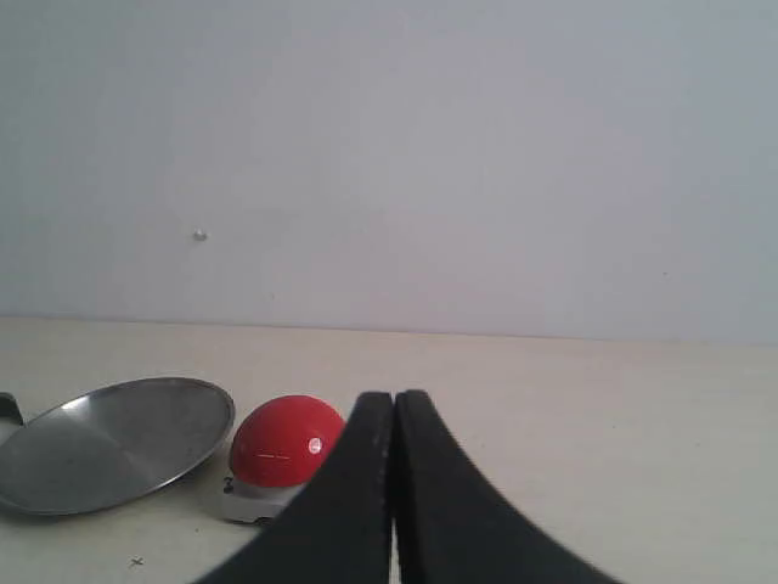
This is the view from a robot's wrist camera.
Input: Please say if the button is on the left or right of the tool. Reply in plain English.
Output: Easy: left.
Input: how far forward along the gripper's axis is the button relative to the finger tips
(Unit: cm) Reply in plain English.
Output: Approx. 26.9 centimetres.
Input: Up or down, in the image from the gripper's camera, to point the fingers at the button? Reply in plain English.
Output: The answer is down.
